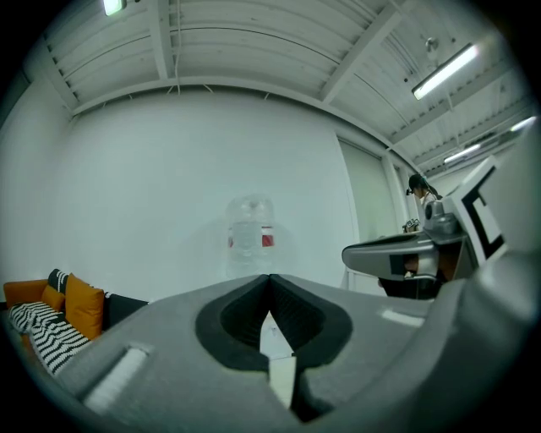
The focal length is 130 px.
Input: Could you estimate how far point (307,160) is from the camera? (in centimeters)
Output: 122.5 centimeters
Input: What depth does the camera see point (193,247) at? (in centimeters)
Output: 75.3 centimeters
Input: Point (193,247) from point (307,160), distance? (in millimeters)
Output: 1272 millimeters
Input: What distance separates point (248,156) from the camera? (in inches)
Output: 41.4 inches
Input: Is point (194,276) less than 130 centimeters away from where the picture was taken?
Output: yes
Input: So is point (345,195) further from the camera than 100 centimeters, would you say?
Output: yes
